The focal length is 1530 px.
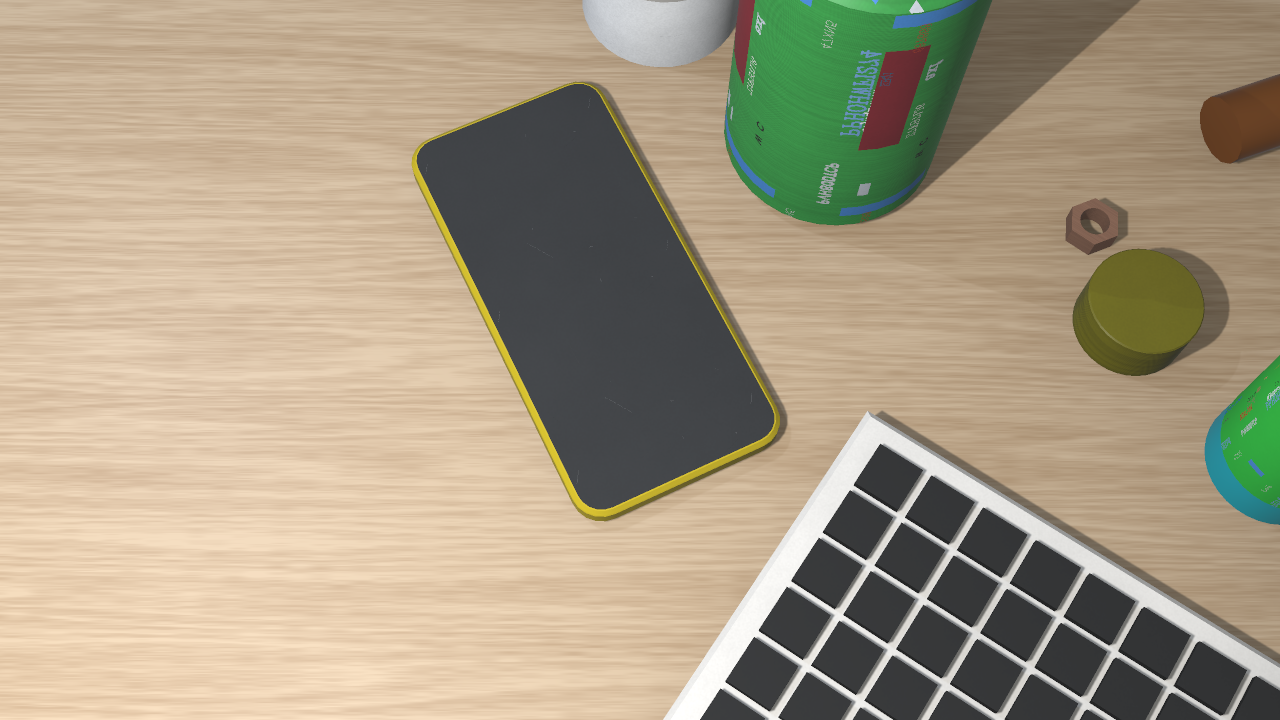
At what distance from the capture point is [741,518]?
1.641 feet

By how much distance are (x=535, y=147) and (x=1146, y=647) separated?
0.264 metres

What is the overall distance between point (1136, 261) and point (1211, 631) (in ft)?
0.411

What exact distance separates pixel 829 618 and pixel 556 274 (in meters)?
0.149

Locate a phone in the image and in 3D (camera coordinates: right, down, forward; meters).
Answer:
[594, 301], at (-0.015, -0.020, 0.521)

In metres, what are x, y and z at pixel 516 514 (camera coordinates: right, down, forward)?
(-0.040, 0.051, 0.500)

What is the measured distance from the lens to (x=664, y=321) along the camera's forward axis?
518 mm

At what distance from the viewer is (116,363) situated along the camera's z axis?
0.518m

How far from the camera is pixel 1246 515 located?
1.649 ft

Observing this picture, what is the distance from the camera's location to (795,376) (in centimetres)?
52.0

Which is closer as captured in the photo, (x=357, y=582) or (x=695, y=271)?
(x=357, y=582)

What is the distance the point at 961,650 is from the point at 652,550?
0.102 m

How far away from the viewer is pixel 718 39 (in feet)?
1.856

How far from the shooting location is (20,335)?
20.54 inches

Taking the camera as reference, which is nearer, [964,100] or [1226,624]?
[1226,624]

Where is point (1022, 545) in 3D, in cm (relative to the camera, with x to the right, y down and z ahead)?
(12.1, 5.9, 48.3)

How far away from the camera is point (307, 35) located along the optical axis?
57.0 centimetres

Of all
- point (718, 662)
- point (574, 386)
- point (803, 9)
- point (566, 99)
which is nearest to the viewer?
point (803, 9)

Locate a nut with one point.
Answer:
[1096, 215]
